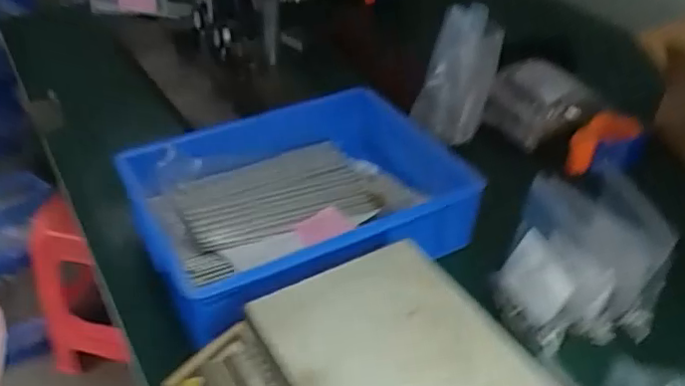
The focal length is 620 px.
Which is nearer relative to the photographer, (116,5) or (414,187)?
(414,187)

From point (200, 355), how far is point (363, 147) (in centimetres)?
41.8

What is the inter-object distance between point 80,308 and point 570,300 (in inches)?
39.67

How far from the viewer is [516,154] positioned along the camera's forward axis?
3.349 ft

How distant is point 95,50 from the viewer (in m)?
1.169

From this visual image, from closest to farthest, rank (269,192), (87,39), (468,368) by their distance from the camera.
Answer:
1. (468,368)
2. (269,192)
3. (87,39)

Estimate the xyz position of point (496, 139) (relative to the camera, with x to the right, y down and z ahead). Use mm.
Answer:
(257, -89, 1031)

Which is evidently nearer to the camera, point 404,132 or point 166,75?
point 404,132

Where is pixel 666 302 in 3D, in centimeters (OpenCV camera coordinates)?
(42.8, 14.5, 81.5)

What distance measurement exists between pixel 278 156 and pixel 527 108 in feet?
1.388

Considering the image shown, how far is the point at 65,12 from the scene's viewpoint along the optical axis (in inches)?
50.44

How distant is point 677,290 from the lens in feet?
2.699

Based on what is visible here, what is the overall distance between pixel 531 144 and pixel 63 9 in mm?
984

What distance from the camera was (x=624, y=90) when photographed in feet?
3.758

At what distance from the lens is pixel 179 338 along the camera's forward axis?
3.407 ft

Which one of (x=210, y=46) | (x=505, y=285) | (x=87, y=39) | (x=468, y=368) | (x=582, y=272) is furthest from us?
(x=87, y=39)

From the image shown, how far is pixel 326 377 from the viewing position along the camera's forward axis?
562mm

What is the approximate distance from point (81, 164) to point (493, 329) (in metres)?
0.661

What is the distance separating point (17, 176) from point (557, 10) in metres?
1.336

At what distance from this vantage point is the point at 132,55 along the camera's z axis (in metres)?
1.117

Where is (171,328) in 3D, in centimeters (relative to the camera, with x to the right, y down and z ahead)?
(-29.1, 23.1, 104.9)

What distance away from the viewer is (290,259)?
0.679 metres

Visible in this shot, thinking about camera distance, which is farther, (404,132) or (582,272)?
(404,132)
